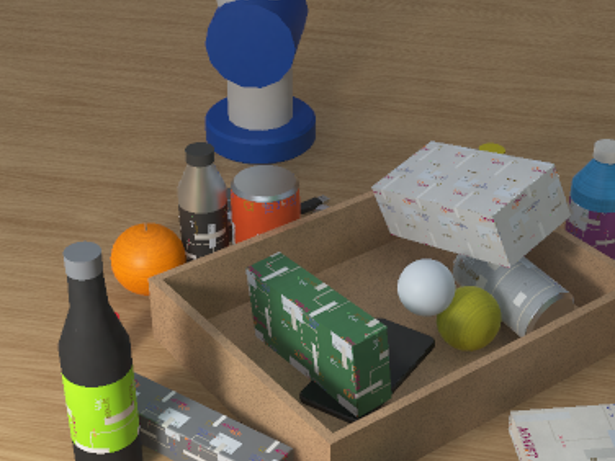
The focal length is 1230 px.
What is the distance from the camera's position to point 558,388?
1.20 m

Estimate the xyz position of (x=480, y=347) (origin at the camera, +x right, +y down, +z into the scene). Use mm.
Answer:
(173, 117, 1223)

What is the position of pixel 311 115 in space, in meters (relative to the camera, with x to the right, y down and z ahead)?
(0.006, -0.149, 1.602)

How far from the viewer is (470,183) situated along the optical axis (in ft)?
4.09

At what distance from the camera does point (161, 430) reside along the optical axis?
3.617 feet

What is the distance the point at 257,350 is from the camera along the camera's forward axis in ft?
4.08

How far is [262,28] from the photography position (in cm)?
147.2

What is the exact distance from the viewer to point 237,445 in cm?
107.5

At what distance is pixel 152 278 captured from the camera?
1.23 meters

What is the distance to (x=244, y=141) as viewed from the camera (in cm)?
154.7

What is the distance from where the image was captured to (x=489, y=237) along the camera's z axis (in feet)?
3.94
